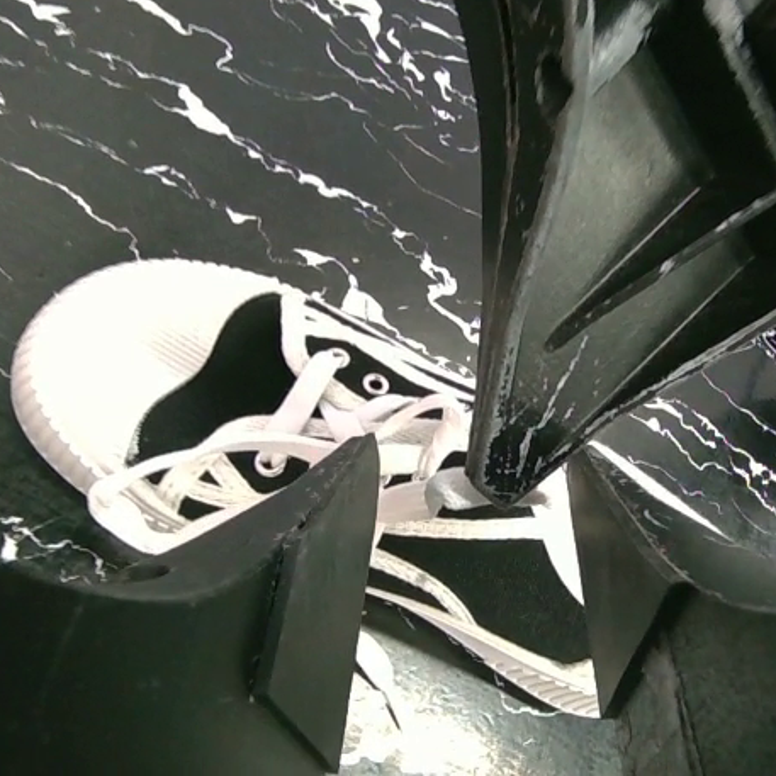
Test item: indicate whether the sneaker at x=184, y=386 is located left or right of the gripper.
It's left for the sneaker at x=184, y=386.
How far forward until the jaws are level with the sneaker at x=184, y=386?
Close to 44 mm.
